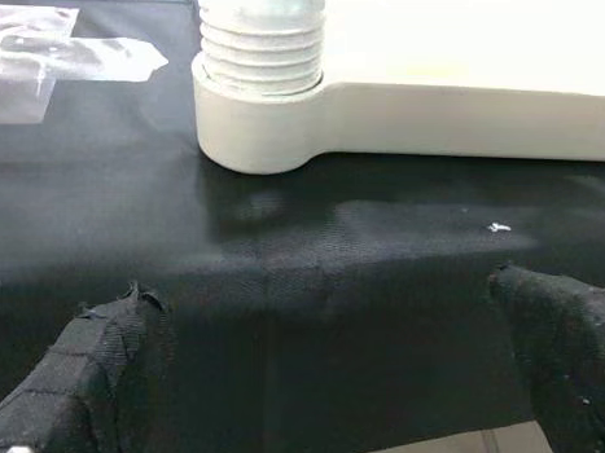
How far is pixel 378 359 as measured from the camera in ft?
0.726

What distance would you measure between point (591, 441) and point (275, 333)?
14.1 centimetres

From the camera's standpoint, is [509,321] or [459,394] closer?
[509,321]

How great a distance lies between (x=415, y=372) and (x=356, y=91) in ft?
0.414

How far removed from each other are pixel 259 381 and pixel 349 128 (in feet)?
0.391

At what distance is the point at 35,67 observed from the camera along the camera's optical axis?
0.280m

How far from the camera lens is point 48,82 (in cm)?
27.1

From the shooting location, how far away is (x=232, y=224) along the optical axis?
0.205 m

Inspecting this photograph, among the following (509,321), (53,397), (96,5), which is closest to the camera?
(53,397)

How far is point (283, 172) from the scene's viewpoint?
0.238m

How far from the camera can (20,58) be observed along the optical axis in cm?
28.7

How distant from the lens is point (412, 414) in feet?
0.807

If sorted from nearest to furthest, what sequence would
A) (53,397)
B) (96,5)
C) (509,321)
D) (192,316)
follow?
(53,397) → (509,321) → (192,316) → (96,5)

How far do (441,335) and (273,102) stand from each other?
12.0cm

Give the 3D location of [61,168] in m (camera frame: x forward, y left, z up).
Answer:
(0.217, 0.100, 0.024)

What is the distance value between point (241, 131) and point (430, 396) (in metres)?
0.148

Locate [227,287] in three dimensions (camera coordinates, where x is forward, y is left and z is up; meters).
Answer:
(0.195, 0.028, -0.023)

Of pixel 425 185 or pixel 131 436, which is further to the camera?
pixel 425 185

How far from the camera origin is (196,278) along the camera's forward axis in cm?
19.2

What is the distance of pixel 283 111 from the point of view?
0.708ft

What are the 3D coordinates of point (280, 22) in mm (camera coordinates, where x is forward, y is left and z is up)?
(199, 9, 77)

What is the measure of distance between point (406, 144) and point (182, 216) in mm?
114
